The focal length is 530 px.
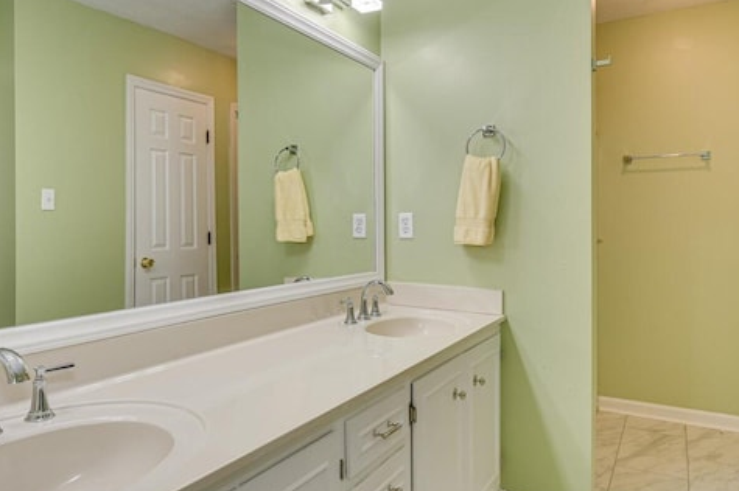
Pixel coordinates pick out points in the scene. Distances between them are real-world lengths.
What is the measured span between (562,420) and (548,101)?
1262mm

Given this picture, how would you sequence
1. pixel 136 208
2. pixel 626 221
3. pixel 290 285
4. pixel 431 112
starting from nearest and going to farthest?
pixel 136 208
pixel 290 285
pixel 431 112
pixel 626 221

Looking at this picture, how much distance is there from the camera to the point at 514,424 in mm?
2285

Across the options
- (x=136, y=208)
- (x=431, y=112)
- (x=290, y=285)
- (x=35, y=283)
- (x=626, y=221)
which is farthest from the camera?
(x=626, y=221)

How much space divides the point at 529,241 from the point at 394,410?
107 centimetres

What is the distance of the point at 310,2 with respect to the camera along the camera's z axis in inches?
78.9

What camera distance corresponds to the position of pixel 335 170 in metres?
2.26

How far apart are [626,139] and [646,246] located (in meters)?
0.67

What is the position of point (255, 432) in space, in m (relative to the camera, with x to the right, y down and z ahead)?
(-0.21, 0.35, 1.00)

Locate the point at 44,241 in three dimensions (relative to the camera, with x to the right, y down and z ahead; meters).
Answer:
(-0.77, -0.01, 1.20)

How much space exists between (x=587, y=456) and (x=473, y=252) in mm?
888

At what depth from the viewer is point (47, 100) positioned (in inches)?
45.7

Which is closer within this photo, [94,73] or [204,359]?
[94,73]

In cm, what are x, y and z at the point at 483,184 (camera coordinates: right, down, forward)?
(45, -25, 217)

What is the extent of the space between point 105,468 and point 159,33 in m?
1.11

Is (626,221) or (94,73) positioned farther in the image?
(626,221)

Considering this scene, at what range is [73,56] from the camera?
1.22 meters

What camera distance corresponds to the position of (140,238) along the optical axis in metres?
1.41

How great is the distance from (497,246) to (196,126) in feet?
4.33

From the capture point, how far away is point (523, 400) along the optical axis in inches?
89.2

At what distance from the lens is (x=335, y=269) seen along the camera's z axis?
2.25 metres

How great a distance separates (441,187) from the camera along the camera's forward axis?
2.37 meters

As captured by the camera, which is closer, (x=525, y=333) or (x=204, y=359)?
(x=204, y=359)
